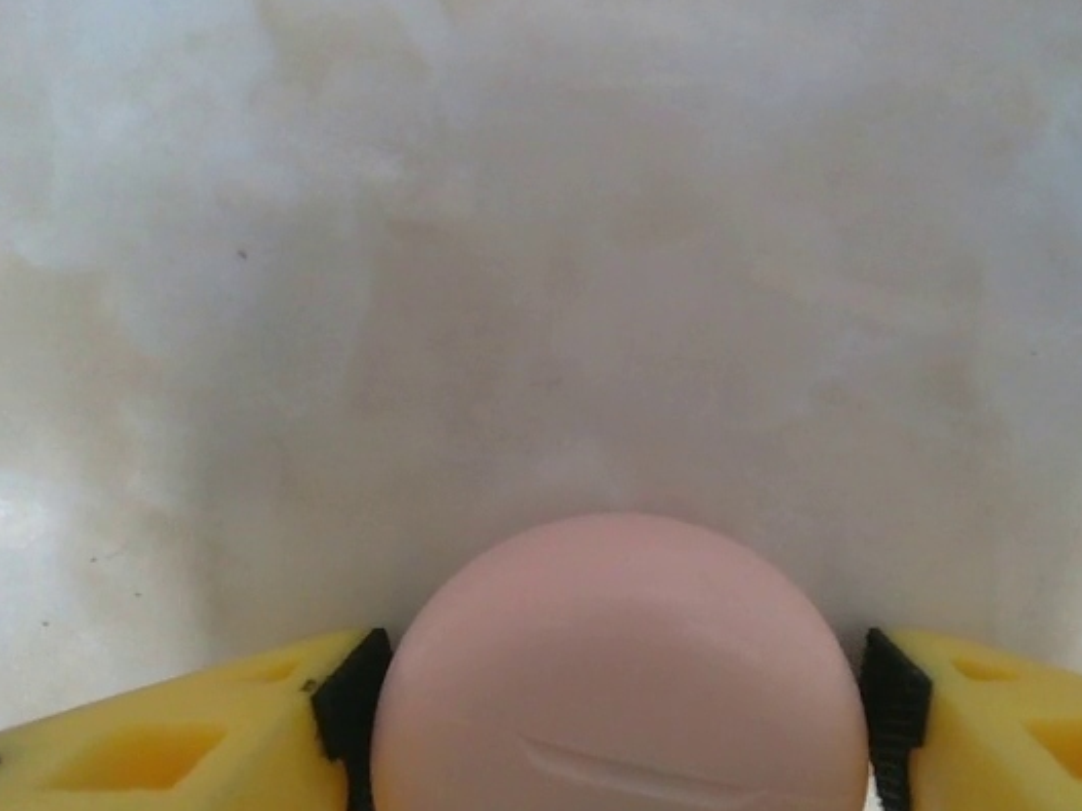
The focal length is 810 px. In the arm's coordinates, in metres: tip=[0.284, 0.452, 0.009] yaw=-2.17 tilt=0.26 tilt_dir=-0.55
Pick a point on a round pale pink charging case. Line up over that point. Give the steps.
Round pale pink charging case: at (619, 684)
Going straight down, the gripper lands at: (627, 668)
Error right in the picture ≈ 0.000 m
Error up in the picture ≈ 0.009 m
Picture right, in the arm's axes = (cos(yaw), sin(yaw)) = (cos(-2.17), sin(-2.17)) = (-0.564, -0.826)
Picture up, in the arm's axes = (-sin(yaw), cos(yaw)) = (0.826, -0.564)
Move = error right × picture right + error up × picture up = 0.000 × (-0.564, -0.826) + 0.009 × (0.826, -0.564) = (0.007, -0.005) m
Goal = tip + move = (0.284, 0.452) + (0.007, -0.005) = (0.291, 0.447) m
Length of the move = √(0.007² + (-0.005)²) = 0.009 m
Lined up before moving (within 0.02 m)? 0.009 < 0.02, so yes
